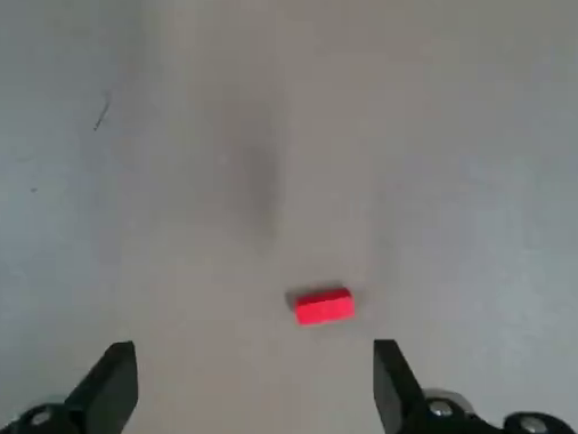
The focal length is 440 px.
**Question:** For alignment with the small block, is a left correction of the hand required? (Y/N)
**Answer:** N

**Question:** Is the small block beyond where the jaws end up after a 5.4 cm advance along their pointing direction? (Y/N)
**Answer:** Y

